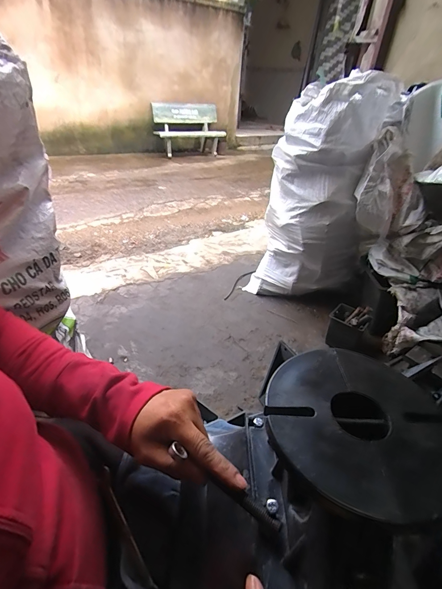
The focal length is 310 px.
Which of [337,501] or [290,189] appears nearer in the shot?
[337,501]

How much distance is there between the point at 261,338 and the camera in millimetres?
1230

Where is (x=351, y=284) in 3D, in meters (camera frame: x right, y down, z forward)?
(0.599, -0.044, 1.436)

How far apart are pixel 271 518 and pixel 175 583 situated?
12.3cm

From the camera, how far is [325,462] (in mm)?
173

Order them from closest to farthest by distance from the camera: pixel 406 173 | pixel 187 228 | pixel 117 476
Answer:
pixel 117 476
pixel 406 173
pixel 187 228

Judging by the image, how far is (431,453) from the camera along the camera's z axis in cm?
18.1

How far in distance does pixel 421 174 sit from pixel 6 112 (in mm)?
1206

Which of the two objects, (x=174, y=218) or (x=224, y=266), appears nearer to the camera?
(x=224, y=266)

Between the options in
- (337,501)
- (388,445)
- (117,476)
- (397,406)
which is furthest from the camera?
(117,476)

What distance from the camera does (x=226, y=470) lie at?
0.908ft

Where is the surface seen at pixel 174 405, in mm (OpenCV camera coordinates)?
(-46, 109, 306)

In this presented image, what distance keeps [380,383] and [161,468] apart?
0.207 m

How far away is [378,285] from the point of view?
3.913ft

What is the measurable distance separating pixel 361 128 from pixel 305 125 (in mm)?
196

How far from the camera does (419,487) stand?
0.541 feet

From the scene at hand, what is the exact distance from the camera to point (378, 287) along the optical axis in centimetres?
119.4

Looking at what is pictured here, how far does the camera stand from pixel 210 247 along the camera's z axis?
2.006 metres

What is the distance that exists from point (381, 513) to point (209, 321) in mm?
1166

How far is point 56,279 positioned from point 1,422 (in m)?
0.385

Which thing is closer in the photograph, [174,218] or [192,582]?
[192,582]

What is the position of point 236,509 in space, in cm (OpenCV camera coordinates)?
(1.6, 22.2, 32.1)

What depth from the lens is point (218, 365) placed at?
111.3cm
